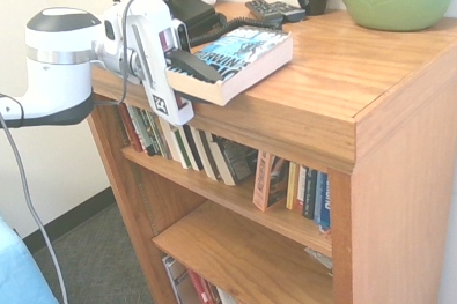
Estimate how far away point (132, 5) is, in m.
0.634
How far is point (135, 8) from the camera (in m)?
0.619
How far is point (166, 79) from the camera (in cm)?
67.7
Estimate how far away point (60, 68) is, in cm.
68.6
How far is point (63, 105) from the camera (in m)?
0.710
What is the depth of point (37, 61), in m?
0.683
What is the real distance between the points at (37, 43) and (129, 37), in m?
0.134
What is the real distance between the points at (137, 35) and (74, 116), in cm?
17.0
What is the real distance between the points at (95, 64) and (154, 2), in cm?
19.4
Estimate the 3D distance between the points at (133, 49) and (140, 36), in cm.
3.9
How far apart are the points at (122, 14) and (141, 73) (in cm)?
9.8
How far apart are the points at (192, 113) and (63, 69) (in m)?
0.206
